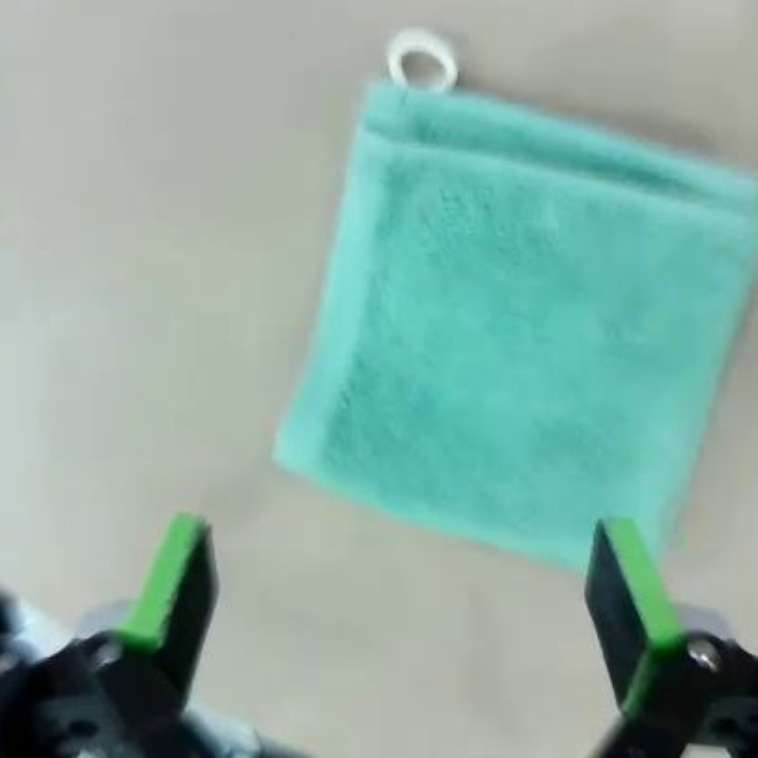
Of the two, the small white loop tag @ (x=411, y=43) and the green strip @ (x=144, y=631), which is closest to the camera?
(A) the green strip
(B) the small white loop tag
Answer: A
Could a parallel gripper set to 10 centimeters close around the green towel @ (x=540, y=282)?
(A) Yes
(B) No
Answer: B
